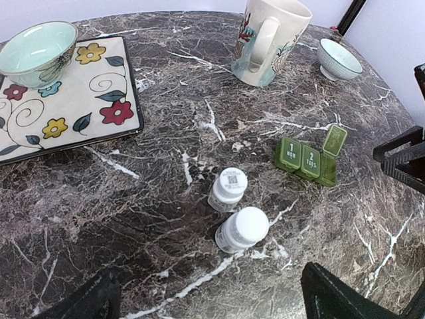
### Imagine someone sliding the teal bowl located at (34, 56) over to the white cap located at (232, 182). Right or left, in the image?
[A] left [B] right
B

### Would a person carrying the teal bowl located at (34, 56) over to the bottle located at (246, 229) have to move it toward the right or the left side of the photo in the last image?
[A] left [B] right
B

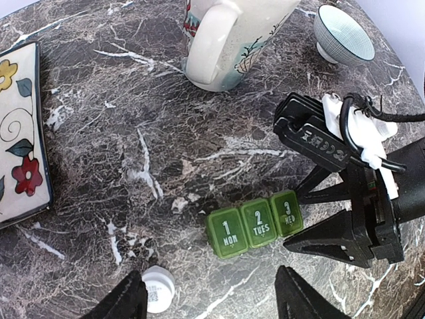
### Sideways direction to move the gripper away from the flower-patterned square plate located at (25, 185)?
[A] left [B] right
B

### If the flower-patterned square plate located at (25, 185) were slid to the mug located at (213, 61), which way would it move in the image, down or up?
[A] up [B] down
A

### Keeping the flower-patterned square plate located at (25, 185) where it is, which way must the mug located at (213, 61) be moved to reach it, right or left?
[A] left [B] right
A

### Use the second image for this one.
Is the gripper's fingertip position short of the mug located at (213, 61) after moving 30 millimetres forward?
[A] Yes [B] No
A

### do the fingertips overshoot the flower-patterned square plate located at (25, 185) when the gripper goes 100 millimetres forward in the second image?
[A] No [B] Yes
B

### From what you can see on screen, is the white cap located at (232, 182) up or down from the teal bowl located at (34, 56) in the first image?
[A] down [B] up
A

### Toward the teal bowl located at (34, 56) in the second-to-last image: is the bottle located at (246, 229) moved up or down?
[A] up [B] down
A

